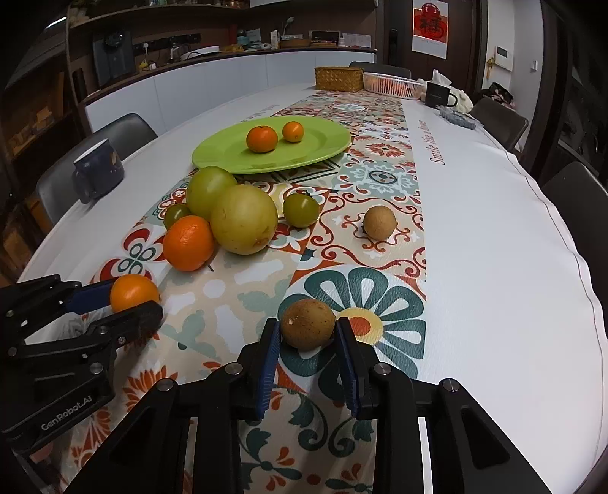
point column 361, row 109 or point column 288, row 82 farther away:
Point column 288, row 82.
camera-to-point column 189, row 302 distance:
146 millimetres.
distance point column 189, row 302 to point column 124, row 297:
47 millimetres.
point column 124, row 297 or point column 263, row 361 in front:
Point column 263, row 361.
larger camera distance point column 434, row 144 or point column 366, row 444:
Point column 434, row 144.
